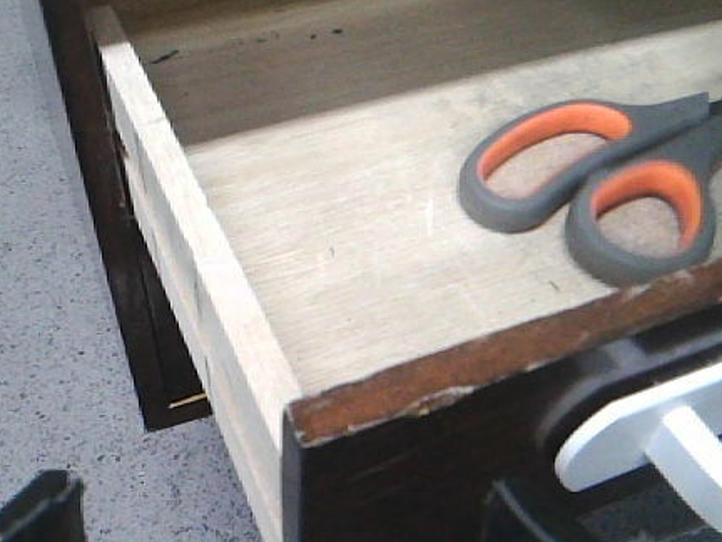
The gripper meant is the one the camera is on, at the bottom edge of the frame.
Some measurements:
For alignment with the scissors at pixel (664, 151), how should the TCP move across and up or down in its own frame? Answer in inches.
right 5.1 in / up 0.8 in
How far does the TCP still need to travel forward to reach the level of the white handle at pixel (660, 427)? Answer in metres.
approx. 0.046 m
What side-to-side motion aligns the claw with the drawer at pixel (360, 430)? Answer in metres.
right 0.013 m
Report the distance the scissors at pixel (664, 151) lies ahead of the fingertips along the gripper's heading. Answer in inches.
approx. 7.0 in
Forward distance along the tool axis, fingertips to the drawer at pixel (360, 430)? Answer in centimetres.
approx. 2.0 cm
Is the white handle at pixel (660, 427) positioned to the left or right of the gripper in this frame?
right
